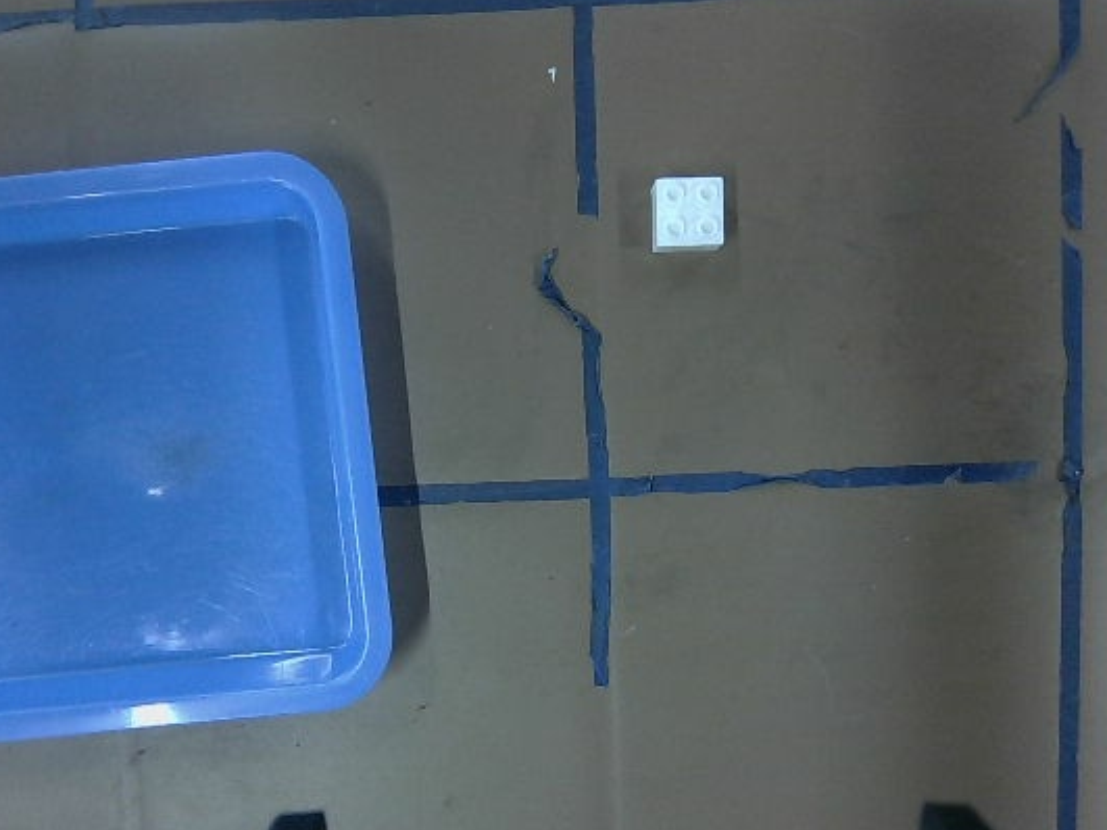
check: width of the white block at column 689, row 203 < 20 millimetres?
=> No.
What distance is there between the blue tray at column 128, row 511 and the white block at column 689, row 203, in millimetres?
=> 315 millimetres.
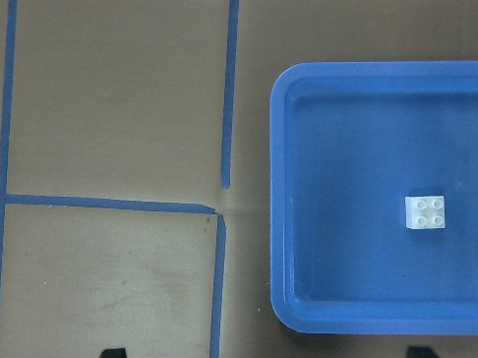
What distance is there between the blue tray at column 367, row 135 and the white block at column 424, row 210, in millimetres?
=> 95 millimetres.
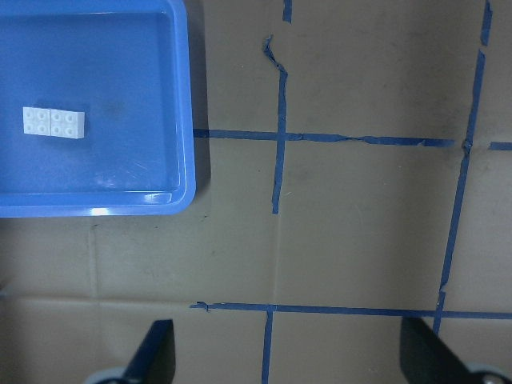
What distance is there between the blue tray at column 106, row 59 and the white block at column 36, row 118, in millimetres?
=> 109 millimetres.
